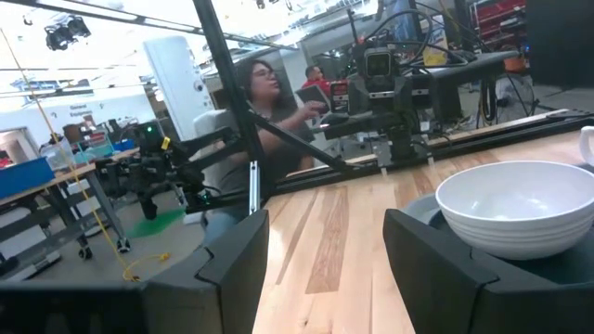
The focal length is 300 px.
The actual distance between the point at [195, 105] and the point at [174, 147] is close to 3.80 m.
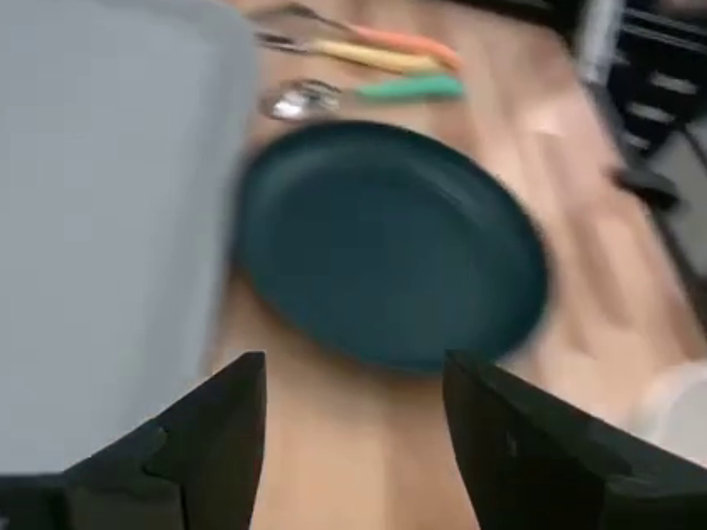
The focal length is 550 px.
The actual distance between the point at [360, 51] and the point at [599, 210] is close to 0.25 m.
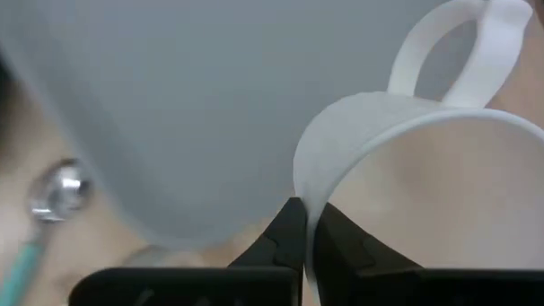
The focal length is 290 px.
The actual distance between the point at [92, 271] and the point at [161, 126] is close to 0.15 m.
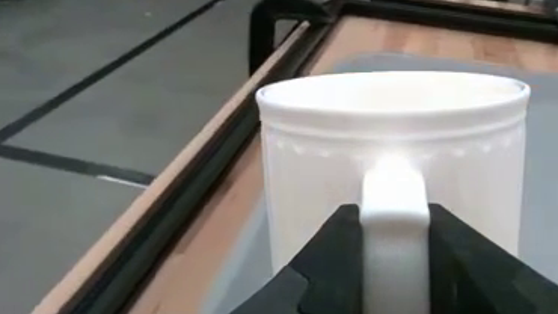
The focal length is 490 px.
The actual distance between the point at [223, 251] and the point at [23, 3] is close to 3.82 m.
